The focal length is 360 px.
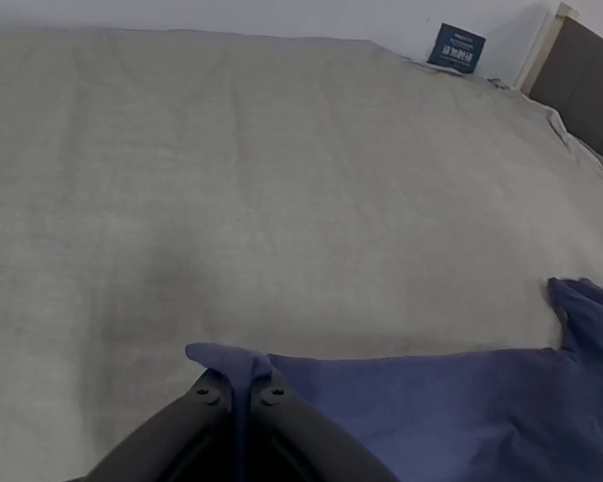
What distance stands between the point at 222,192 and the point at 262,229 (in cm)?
5.9

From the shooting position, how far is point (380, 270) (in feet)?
1.14

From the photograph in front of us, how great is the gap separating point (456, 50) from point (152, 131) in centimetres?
92.6

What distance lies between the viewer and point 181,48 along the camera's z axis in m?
0.57

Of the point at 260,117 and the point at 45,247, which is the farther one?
the point at 260,117

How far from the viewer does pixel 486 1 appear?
2.611 feet

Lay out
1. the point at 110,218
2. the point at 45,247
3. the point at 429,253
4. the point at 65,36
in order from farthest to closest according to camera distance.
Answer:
the point at 65,36 > the point at 429,253 > the point at 110,218 > the point at 45,247

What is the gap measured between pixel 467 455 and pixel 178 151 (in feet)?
1.33

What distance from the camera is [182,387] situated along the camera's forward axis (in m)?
0.23

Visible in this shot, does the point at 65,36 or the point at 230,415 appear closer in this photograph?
the point at 230,415

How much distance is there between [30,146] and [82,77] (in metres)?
0.19

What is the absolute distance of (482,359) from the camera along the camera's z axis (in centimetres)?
27.3

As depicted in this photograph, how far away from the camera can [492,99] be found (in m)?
0.80

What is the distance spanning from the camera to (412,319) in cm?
32.2

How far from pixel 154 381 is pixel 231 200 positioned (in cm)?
19.0

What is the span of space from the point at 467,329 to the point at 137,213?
0.34 metres

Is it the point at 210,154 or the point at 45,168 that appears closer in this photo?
the point at 45,168

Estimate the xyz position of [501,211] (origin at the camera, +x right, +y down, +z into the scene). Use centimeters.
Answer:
(28.8, -3.7, 47.2)

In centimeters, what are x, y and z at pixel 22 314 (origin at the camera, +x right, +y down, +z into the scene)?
(-20.8, 6.1, 21.4)

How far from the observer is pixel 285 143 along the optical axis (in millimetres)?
437

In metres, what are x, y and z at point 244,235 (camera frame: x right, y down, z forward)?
(-0.052, -0.004, 0.328)

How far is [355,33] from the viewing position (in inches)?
32.22

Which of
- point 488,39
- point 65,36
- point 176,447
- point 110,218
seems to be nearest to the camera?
point 176,447
